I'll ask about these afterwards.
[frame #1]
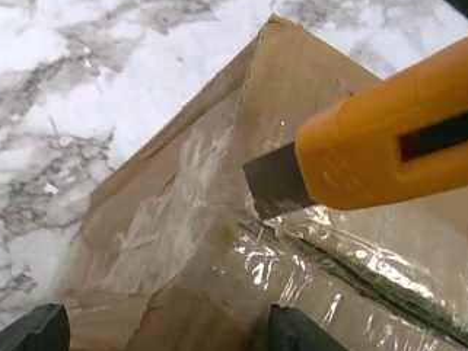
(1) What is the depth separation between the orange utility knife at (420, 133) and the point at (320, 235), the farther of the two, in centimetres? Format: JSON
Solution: {"answer_cm": 6.3}
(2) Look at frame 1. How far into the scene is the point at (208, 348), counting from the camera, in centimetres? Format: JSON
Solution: {"answer_cm": 14.2}
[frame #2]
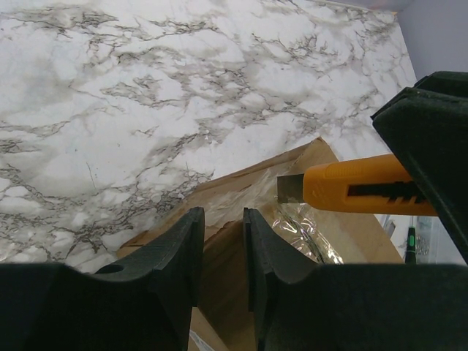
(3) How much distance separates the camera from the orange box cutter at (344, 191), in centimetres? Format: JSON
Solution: {"answer_cm": 12.1}
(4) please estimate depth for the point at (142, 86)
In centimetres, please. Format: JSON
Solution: {"answer_cm": 35.4}
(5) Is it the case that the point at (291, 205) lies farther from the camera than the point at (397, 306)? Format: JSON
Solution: {"answer": true}
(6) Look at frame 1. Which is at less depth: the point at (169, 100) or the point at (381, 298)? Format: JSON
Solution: {"answer": "point at (381, 298)"}
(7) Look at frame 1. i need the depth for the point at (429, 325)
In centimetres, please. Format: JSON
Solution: {"answer_cm": 17.3}
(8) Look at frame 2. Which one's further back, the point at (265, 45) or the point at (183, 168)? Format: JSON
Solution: {"answer": "point at (265, 45)"}
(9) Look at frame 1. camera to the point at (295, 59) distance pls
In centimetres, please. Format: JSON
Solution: {"answer_cm": 18.2}
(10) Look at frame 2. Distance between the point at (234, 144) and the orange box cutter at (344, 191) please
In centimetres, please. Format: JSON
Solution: {"answer_cm": 29.2}
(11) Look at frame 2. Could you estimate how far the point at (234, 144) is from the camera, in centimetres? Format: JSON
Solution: {"answer_cm": 40.4}
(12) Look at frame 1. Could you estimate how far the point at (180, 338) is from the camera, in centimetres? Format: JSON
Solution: {"answer_cm": 14.1}
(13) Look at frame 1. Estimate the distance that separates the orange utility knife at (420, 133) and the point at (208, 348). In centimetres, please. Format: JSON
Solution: {"answer_cm": 7.6}
